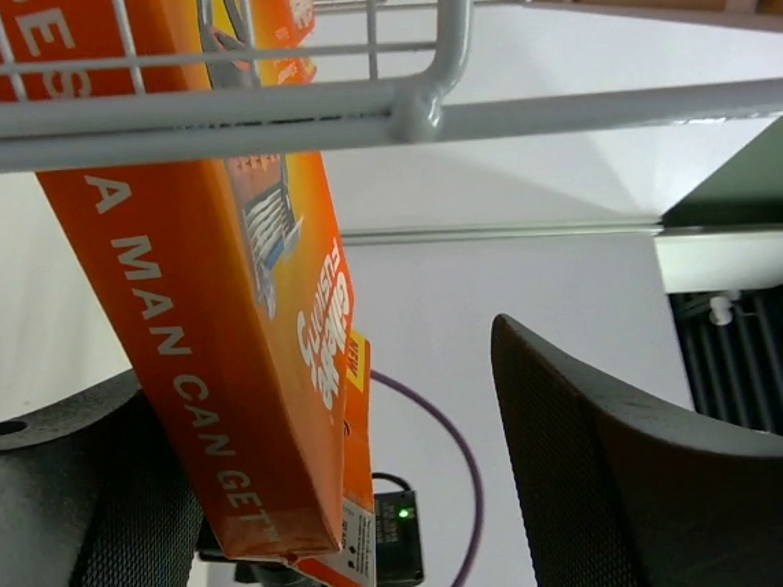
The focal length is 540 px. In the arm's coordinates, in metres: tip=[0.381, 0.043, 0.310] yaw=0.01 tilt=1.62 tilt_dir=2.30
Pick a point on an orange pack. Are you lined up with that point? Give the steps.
Orange pack: at (213, 261)
Where the gripper would land if lowered straight down: (336, 329)
Error right in the picture ≈ -0.032 m
Error up in the picture ≈ -0.071 m (measured in the arm's xy plane; from this camera angle, the point appears above the landing spot)
Picture right, in the arm's axes = (cos(yaw), sin(yaw)) = (cos(0.01), sin(0.01)) = (1.000, 0.010)
Picture up, in the arm's axes = (-sin(yaw), cos(yaw)) = (-0.010, 1.000)
Move = error right · picture right + error up · picture up = -0.032 · (1.000, 0.010) + (-0.071) · (-0.010, 1.000) = (-0.031, -0.071) m
New position = tip + move = (0.381, 0.043) + (-0.031, -0.071) = (0.350, -0.028) m
Length of the move = √((-0.031)² + (-0.071)²) = 0.077 m
Lined up (within 0.02 m)? 0.077 ≥ 0.02, so no
